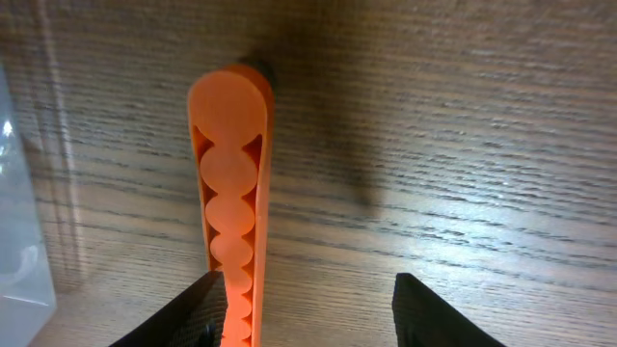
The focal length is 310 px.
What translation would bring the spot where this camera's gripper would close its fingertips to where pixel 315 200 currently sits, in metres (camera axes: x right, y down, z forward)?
(0.004, -0.025, 0.013)

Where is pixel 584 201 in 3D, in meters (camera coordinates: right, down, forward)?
(0.090, 0.010, 0.100)

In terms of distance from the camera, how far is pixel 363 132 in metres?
0.10

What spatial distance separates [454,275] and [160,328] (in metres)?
0.10

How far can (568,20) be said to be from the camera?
7.8 cm

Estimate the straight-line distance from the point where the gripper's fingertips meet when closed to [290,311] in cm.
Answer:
4.9

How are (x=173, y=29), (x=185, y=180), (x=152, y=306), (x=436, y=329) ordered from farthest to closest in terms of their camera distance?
(x=152, y=306) > (x=185, y=180) > (x=173, y=29) > (x=436, y=329)

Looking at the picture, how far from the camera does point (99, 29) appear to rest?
0.09 meters

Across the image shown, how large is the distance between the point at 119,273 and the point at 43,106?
7.4cm

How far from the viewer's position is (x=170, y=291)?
13.7 centimetres

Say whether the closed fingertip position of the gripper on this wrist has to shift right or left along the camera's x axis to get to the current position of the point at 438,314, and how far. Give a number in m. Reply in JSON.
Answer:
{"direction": "right", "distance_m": 0.028}

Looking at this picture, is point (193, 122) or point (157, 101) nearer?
point (193, 122)

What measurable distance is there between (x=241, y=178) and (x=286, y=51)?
37 millimetres

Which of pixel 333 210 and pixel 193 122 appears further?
pixel 333 210

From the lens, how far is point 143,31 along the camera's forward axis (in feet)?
0.29

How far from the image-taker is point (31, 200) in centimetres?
11.6

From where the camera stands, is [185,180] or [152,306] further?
[152,306]

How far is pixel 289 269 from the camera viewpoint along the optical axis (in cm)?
12.4

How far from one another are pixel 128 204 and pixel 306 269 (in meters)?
0.07

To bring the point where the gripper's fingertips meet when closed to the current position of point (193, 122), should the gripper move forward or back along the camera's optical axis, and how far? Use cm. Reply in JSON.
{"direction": "back", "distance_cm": 2.0}

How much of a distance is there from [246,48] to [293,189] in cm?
4.7

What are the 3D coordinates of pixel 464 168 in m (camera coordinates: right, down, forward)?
(0.050, -0.001, 0.098)

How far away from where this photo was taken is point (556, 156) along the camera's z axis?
3.69 inches

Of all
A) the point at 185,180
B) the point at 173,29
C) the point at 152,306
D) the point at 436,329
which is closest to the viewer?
the point at 436,329

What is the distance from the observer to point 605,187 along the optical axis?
3.81 inches

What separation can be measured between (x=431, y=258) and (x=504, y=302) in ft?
0.12

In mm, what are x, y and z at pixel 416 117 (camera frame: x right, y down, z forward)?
(33, -16, 92)
